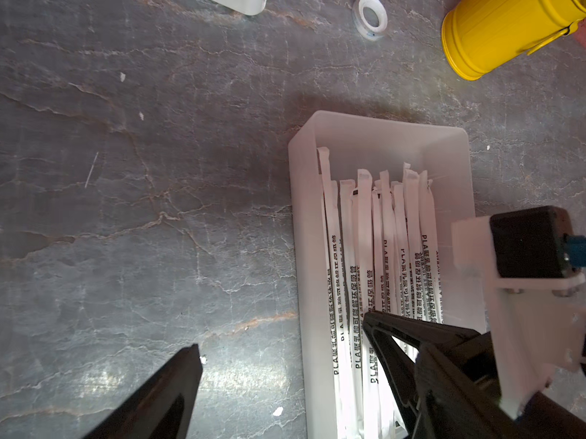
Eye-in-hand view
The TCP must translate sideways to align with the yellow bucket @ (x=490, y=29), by 21 centimeters right.
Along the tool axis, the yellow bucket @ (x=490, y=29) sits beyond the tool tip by 28 centimeters.
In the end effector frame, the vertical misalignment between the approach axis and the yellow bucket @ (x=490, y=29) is 14 centimeters up.
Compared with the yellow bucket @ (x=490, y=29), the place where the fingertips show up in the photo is lower.
